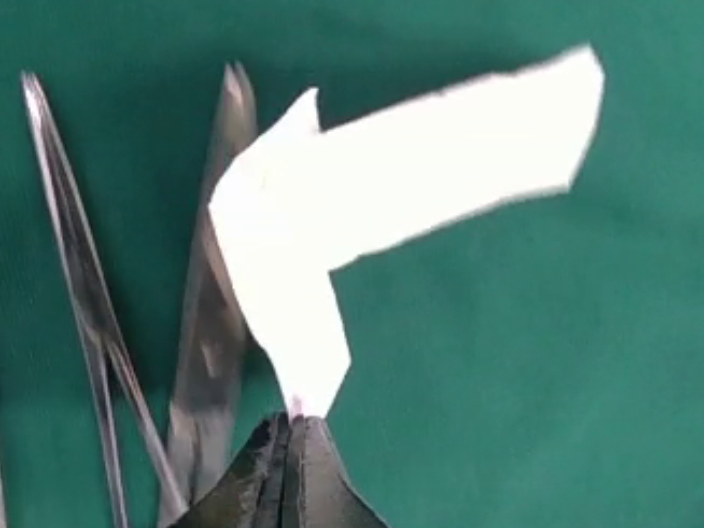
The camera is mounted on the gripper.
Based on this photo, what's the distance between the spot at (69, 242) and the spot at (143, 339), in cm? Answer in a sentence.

The direct distance between the spot at (69, 242) and the spot at (143, 339) works out to 2.3 cm.

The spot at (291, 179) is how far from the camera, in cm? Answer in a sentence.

From where the picture was taken, the spot at (291, 179) is about 13.7 cm away.

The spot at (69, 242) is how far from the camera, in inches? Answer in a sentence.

Measured from the camera, the spot at (69, 242) is 5.1 in away.

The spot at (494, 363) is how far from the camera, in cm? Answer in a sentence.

In camera coordinates, the spot at (494, 363) has a depth of 18.1 cm.

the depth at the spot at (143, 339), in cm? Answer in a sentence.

The distance between the lens and the spot at (143, 339) is 14.3 cm.

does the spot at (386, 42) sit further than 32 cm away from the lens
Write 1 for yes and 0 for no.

0

